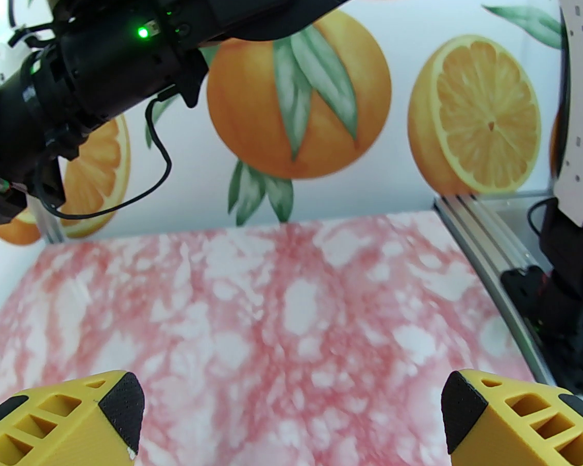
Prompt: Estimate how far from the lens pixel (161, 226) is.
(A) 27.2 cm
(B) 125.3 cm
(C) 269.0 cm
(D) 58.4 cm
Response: (D)

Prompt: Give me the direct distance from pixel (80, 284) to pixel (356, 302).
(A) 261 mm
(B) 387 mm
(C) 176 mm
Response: (B)

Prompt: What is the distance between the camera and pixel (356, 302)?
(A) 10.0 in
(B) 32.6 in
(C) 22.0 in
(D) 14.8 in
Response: (D)

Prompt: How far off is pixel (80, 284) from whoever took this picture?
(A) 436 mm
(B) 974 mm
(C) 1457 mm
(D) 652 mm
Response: (A)

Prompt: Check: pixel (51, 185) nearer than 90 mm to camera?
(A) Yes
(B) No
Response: (B)

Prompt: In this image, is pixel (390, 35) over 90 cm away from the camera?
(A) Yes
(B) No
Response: (B)

